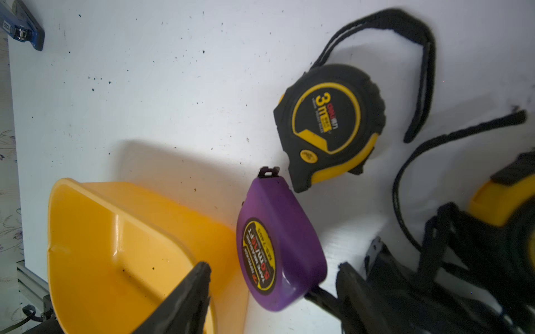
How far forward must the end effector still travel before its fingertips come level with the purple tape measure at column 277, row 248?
0.010 meters
